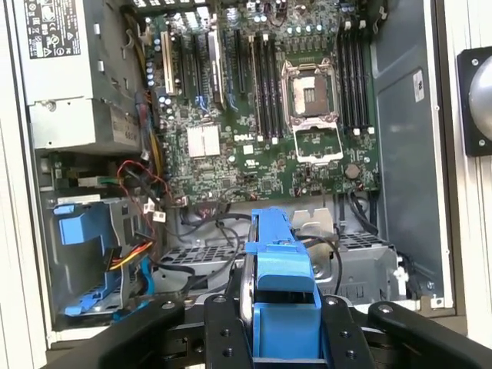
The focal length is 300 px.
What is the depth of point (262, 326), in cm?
9.2
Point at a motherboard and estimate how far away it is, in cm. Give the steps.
Pixel: (260, 99)
Edge pixels: (154, 108), (372, 91)
Span in pixels = √((372 - 154)² + (108 - 91)²) = 219 px
Real span ≈ 31.5 cm
Distance from the camera = focal length · real span / span in pixels = 300 · 31.5 / 219 = 43.2 cm
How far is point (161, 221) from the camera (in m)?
0.404
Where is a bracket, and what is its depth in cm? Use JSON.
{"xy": [280, 284], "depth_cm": 9.5}
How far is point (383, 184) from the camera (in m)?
0.433
